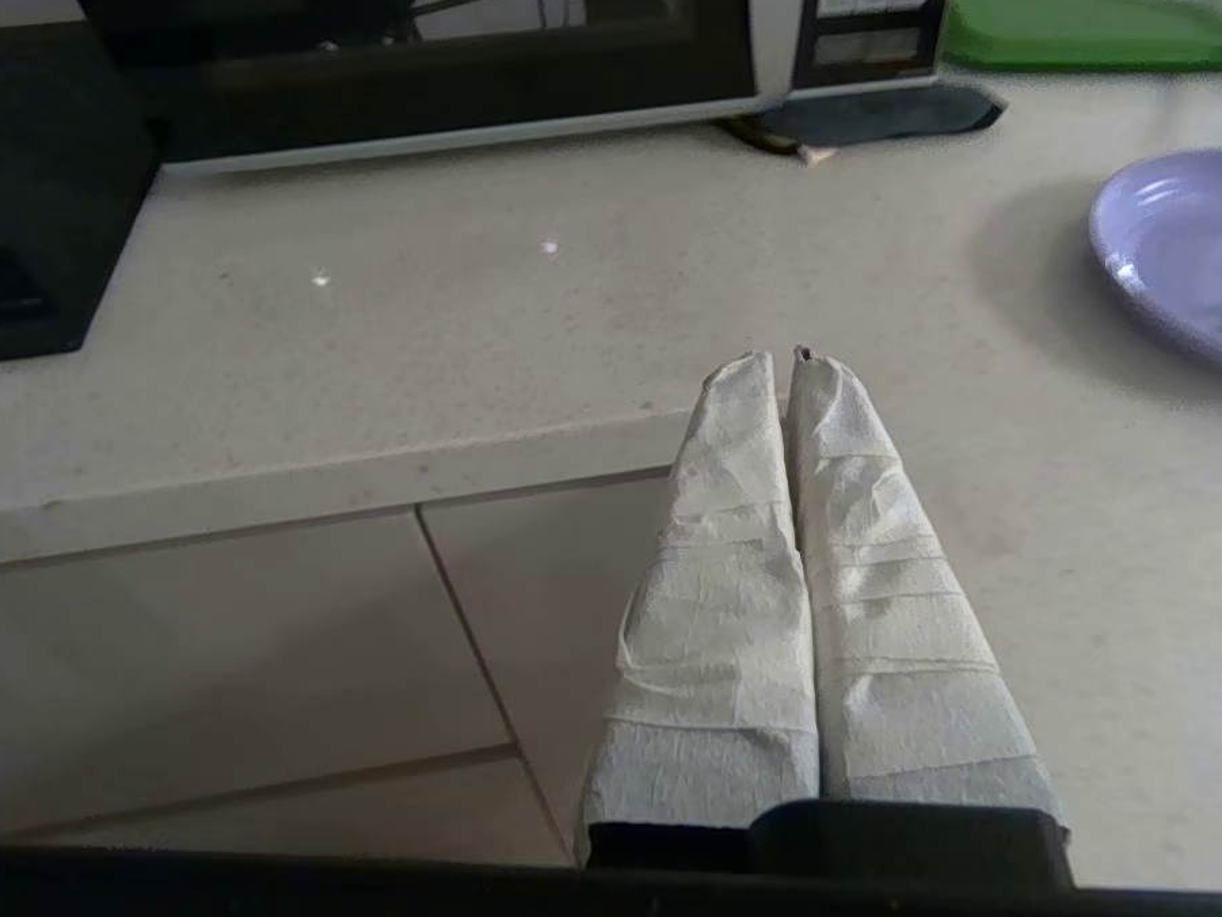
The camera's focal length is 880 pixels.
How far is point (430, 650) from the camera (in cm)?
54.1
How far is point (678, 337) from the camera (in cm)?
46.0
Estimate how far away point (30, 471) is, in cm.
41.1
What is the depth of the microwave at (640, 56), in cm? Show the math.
Actual size ≈ 48.5 cm
Edge pixels: (109, 56), (935, 56)
Size in pixels = 935 - 109 = 826 px
Distance from the camera = focal length * actual size / size in pixels = 880 * 48.5 / 826 = 51.7 cm
